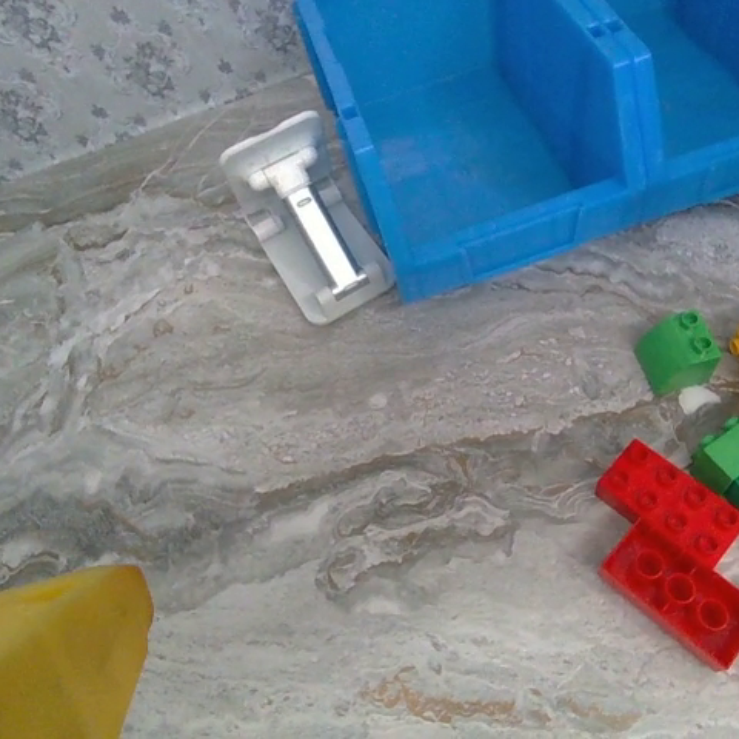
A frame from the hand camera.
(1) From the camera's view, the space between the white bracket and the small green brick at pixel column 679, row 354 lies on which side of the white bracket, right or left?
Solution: Right
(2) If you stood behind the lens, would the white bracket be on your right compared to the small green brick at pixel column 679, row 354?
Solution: No
